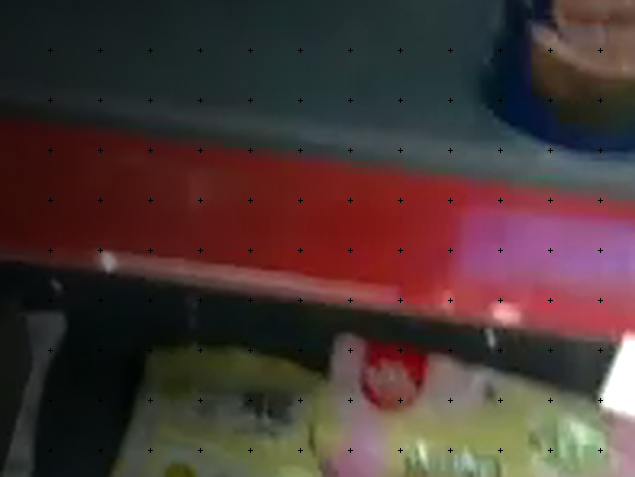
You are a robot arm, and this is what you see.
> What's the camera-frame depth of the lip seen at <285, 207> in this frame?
0.313 metres
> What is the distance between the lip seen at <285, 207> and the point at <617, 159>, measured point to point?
0.099 metres
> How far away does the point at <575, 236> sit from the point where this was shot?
0.310 metres
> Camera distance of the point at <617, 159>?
0.312 metres
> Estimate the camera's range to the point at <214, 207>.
0.314 metres
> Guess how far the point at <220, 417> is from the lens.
0.727 metres
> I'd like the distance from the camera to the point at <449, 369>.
0.558 metres
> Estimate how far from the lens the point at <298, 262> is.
0.316 metres
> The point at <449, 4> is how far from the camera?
0.387 metres
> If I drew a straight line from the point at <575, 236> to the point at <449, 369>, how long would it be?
0.257 metres
